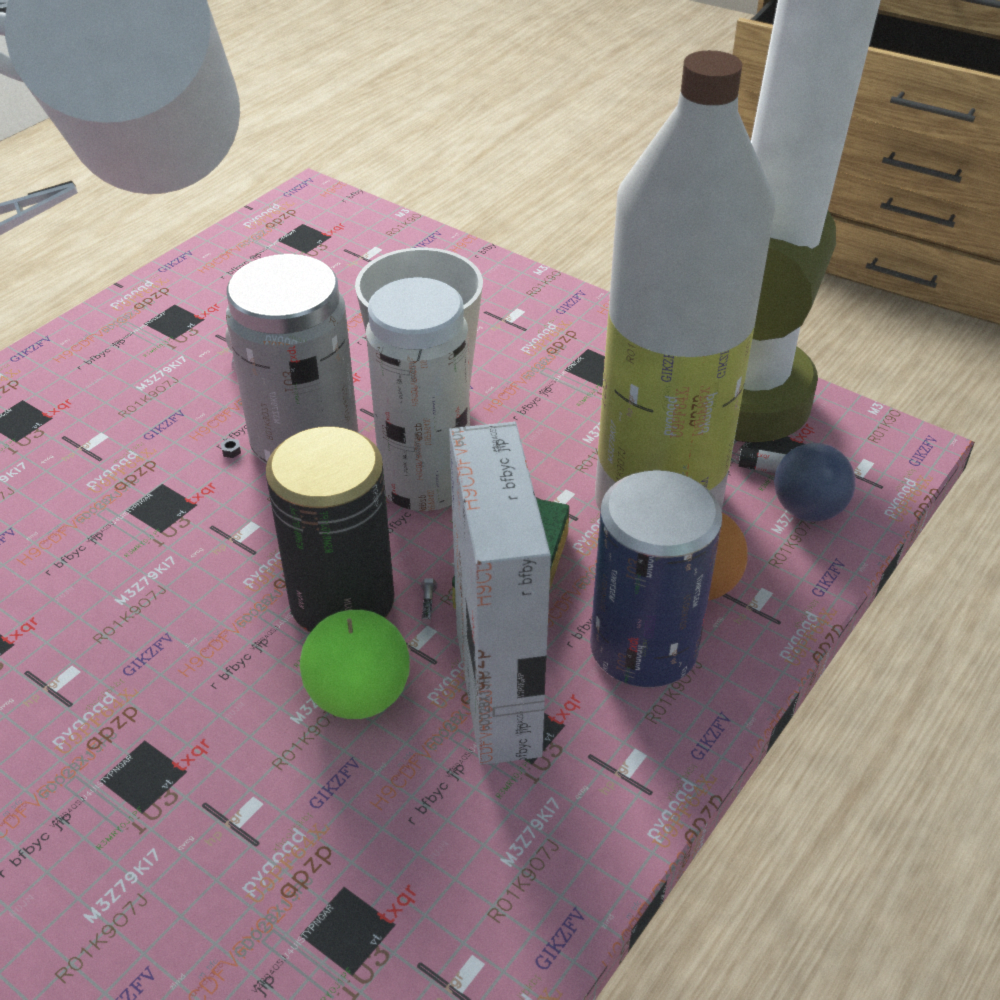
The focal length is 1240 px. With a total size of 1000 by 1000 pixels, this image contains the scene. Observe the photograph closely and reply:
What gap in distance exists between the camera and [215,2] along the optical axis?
351.8cm

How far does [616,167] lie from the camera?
285.8 cm

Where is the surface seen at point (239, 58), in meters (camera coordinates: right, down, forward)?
(-0.686, -1.162, 3.262)

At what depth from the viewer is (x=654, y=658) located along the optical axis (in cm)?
71.3

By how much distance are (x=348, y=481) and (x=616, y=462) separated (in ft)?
0.632

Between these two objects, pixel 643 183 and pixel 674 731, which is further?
pixel 674 731

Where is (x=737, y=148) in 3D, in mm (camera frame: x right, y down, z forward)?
(125, -185, 653)

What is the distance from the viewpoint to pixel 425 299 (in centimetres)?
75.8

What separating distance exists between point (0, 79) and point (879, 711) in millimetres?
2394

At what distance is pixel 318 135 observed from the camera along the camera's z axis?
9.728 feet

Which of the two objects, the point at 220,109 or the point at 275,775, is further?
the point at 275,775

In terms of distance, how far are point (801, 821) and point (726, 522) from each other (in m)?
1.001

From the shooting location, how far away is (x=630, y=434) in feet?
2.527

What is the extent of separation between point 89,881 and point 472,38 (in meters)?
3.068

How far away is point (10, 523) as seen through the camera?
2.742ft

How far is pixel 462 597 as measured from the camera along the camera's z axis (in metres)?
0.690

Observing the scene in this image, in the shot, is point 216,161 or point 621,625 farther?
point 621,625
